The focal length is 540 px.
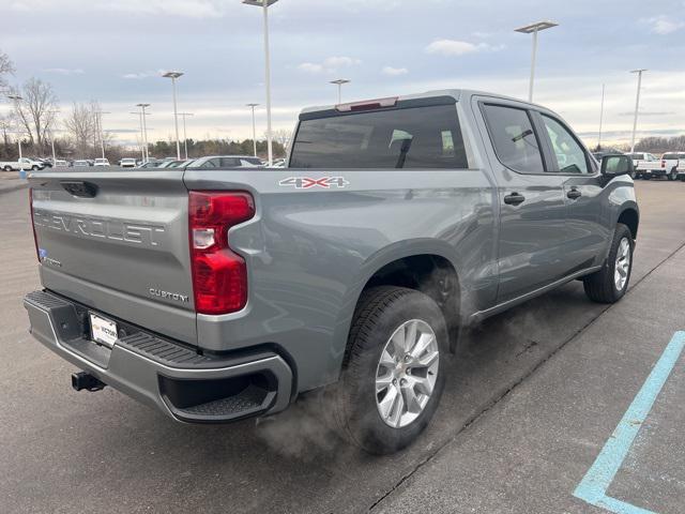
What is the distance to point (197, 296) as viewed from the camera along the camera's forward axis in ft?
6.69

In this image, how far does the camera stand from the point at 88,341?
274 cm

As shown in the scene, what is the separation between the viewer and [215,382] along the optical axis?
208 cm

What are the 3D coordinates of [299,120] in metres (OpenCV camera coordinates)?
(-0.35, -1.10, 4.32)

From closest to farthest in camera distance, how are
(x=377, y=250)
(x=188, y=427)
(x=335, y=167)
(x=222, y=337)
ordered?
(x=222, y=337), (x=377, y=250), (x=188, y=427), (x=335, y=167)

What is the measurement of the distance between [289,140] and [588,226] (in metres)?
2.59

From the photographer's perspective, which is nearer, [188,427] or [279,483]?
[279,483]

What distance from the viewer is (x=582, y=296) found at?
571 centimetres

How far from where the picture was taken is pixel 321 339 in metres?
2.32

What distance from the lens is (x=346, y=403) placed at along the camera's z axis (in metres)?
2.50

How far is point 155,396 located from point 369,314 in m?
1.02

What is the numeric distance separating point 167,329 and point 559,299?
14.8ft

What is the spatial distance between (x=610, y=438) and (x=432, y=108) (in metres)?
2.18

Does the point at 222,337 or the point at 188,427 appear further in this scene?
the point at 188,427

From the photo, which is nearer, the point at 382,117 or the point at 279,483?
the point at 279,483

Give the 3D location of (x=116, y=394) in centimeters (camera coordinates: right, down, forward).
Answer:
(-151, 92, 357)

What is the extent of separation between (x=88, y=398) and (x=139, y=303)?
1.60 metres

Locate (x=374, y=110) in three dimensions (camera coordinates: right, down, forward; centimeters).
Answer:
(22, -101, 372)

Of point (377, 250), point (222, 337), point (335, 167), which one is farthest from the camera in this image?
point (335, 167)

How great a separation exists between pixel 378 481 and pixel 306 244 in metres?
1.21

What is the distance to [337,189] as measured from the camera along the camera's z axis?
2350 mm

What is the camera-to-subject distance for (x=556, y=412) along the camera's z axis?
3.19 meters

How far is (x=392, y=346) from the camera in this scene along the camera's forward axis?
106 inches
